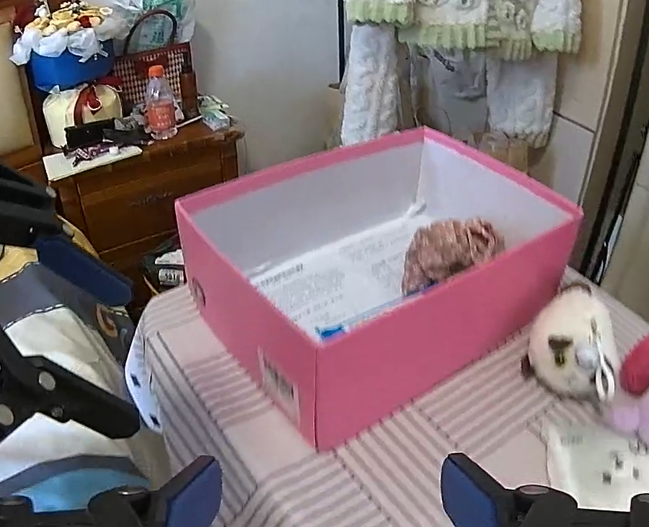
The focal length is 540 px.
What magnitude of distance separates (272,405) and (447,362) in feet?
0.436

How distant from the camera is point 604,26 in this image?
104.2cm

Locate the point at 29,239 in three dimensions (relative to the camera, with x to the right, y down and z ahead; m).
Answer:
(-0.134, -0.015, 0.219)

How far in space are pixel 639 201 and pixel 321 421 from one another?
103.2cm

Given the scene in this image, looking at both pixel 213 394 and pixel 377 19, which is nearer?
pixel 213 394

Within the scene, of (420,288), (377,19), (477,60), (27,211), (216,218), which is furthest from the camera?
(477,60)

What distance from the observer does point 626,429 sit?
32.6 cm

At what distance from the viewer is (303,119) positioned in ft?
5.410

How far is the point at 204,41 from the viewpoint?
4.526 feet

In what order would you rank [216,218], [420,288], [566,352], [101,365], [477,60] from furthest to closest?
1. [477,60]
2. [101,365]
3. [420,288]
4. [216,218]
5. [566,352]

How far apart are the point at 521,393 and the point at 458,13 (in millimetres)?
824

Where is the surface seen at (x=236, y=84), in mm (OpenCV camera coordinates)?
(-253, -526, 1495)

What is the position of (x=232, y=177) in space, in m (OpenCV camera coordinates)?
(-0.213, -0.203, 1.236)

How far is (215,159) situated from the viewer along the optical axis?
1187mm

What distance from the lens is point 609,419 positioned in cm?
33.6

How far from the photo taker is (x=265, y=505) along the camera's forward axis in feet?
1.038

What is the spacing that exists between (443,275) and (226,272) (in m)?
0.211

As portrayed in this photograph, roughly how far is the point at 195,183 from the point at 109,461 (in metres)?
0.740

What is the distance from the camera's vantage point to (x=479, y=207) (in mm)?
508

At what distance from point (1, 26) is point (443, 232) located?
1.131 meters

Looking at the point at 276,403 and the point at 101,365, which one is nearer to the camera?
the point at 276,403

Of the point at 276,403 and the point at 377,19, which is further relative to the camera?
the point at 377,19

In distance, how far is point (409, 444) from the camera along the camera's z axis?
0.352 m
